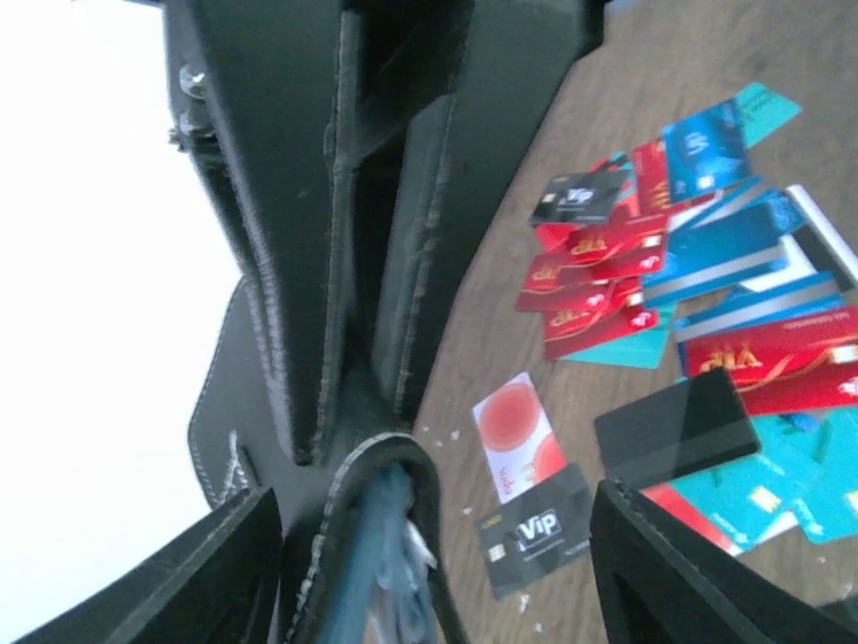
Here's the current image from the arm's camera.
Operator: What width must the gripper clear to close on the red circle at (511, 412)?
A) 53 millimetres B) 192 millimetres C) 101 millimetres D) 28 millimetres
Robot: A
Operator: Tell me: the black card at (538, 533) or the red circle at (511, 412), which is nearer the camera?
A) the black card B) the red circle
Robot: A
